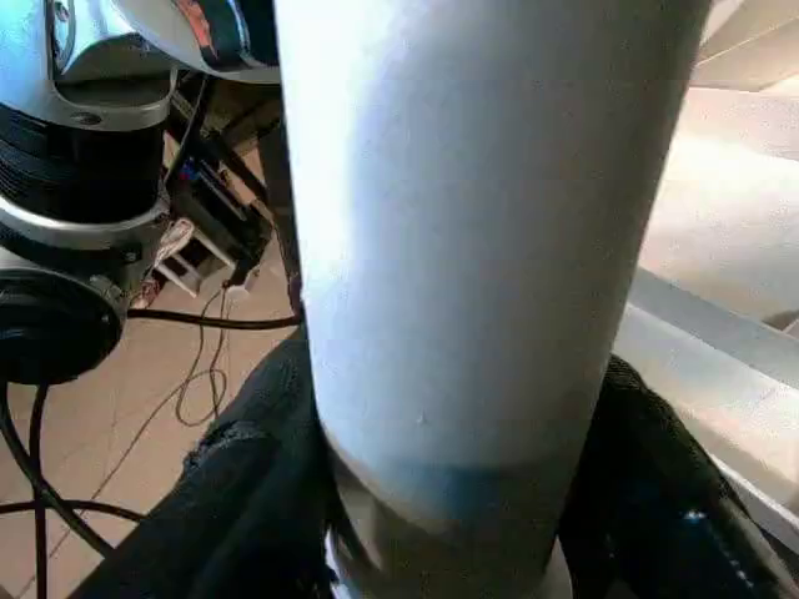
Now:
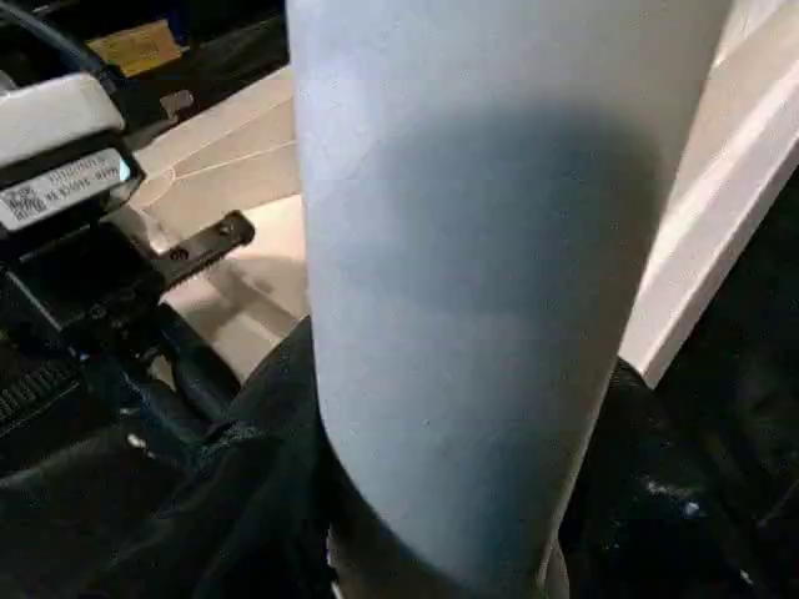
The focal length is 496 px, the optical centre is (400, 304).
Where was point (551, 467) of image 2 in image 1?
on the gripper
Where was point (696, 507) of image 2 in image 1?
on the gripper
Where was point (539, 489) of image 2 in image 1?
on the gripper
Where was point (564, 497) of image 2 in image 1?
on the gripper
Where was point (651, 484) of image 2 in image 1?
on the gripper
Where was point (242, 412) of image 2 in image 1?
on the gripper
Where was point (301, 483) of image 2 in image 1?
on the gripper
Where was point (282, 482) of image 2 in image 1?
on the gripper
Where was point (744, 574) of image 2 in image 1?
on the gripper
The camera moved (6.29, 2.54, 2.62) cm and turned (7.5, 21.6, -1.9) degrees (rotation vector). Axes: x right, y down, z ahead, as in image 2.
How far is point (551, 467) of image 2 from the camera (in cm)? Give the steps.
In image 1: it moves with the camera, so can't triangulate
Depth by eye ≈ 6.3 cm
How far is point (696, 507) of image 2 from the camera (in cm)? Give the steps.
In image 1: it moves with the camera, so can't triangulate
Depth by eye ≈ 5.4 cm
